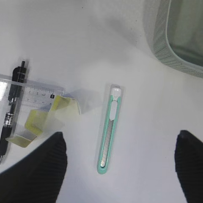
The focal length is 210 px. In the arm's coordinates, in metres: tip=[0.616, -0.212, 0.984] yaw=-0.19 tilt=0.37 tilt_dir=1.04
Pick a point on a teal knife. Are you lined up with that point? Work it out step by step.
Teal knife: at (109, 131)
Where the gripper would land: (101, 101)
Gap right in the image ≈ 0.011 m
Gap up in the image ≈ -0.044 m
Image right, in the arm's axes = (cos(yaw), sin(yaw)) = (cos(-0.19), sin(-0.19)) = (0.982, -0.189)
Image up, in the arm's axes = (-sin(yaw), cos(yaw)) = (0.189, 0.982)
Move = gap right * image right + gap up * image up = 0.011 * (0.982, -0.189) + (-0.044) * (0.189, 0.982) = (0.002, -0.045) m
Goal = tip + move = (0.616, -0.212) + (0.002, -0.045) = (0.618, -0.257) m
Distance to move = sqrt(0.002^2 + (-0.045)^2) = 0.045 m
Lined up (within 0.02 m)? 0.045 >= 0.02, so no
